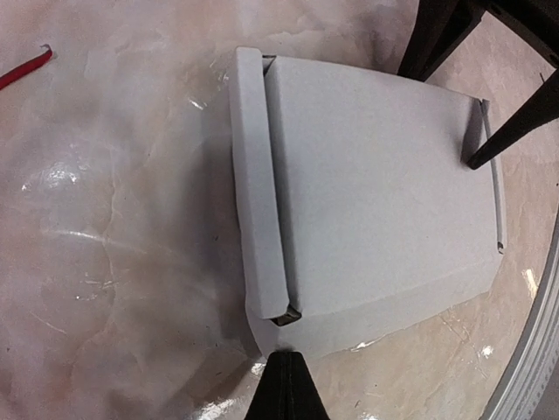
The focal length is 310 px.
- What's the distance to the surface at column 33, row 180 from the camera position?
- 8.0 cm
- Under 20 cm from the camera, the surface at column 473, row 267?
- yes
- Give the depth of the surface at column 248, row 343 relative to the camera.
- 10.6 cm
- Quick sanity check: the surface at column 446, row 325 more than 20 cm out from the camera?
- no
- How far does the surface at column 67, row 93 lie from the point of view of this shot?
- 8.5 cm
